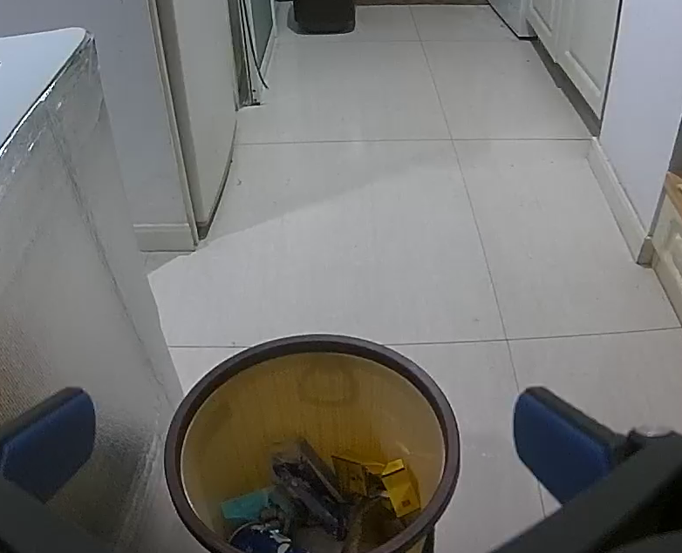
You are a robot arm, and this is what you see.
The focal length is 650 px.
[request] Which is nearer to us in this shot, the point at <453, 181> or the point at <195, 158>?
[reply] The point at <195, 158>.
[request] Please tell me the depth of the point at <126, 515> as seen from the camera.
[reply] 2.1 feet.
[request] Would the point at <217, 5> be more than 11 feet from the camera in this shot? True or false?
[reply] False.
